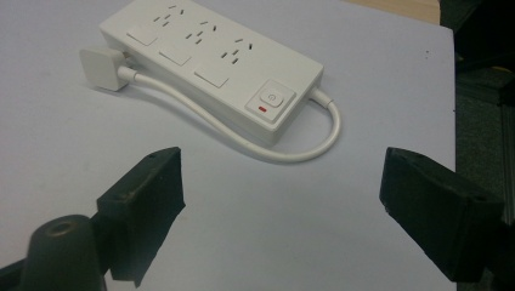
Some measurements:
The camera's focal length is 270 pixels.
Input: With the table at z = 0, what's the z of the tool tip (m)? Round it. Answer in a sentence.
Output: The tips are 0.10 m up.
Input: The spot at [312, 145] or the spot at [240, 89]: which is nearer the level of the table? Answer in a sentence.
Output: It's the spot at [312, 145].
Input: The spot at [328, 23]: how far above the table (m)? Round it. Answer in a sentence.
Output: It's 0.00 m up.
